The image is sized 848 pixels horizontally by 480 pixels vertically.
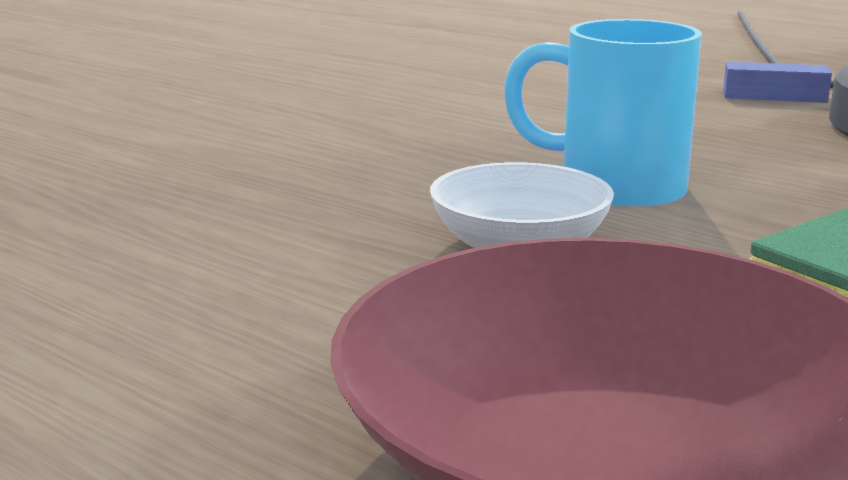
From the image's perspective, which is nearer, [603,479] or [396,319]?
[603,479]

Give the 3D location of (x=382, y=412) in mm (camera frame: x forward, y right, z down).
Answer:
(335, -13, 53)

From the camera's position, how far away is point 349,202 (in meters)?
0.575

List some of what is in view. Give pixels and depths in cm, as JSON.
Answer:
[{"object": "bowl", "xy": [520, 202], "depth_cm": 54.4}, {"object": "block", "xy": [777, 82], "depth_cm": 76.4}]

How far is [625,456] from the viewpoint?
0.343 meters

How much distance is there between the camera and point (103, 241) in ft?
1.722

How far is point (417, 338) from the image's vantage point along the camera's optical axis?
0.381 m

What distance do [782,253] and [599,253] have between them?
0.081m

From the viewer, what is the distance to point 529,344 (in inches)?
15.75

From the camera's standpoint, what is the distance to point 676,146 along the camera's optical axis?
564 millimetres

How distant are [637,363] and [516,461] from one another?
3.02 inches

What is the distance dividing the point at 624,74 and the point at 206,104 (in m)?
0.334

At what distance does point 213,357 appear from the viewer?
0.414m

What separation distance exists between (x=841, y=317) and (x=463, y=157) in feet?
1.032

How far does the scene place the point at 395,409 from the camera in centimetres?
34.4

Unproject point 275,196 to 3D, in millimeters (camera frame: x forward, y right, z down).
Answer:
(584, -79, -23)

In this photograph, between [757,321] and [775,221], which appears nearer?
[757,321]

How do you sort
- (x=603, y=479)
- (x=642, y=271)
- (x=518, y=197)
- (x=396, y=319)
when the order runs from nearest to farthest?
(x=603, y=479) → (x=396, y=319) → (x=642, y=271) → (x=518, y=197)
